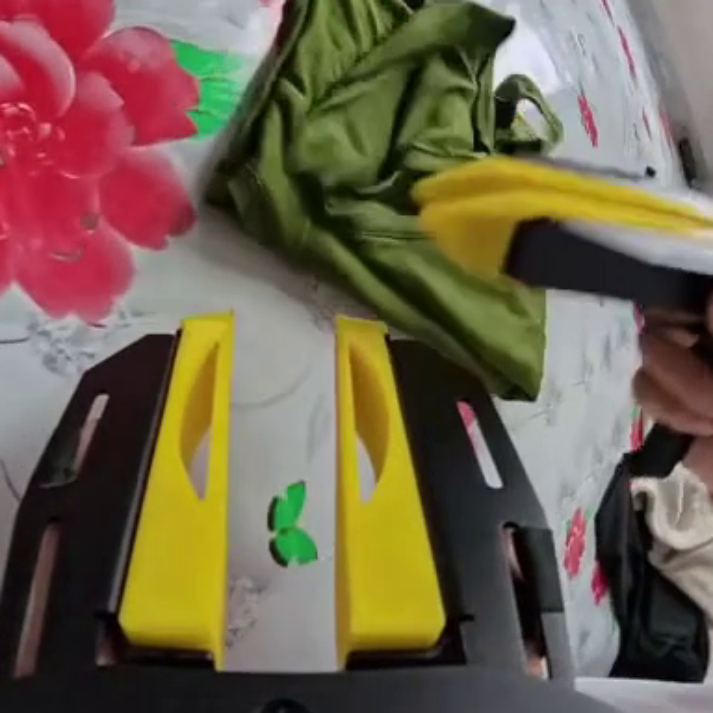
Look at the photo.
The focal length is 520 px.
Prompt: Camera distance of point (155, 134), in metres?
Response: 0.21 m

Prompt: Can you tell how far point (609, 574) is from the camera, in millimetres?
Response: 785 mm

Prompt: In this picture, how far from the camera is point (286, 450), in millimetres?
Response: 257 mm

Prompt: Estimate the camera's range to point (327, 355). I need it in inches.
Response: 11 in

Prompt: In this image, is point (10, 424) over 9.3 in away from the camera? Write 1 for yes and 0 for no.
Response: 0

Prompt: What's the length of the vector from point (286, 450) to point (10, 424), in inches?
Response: 5 in

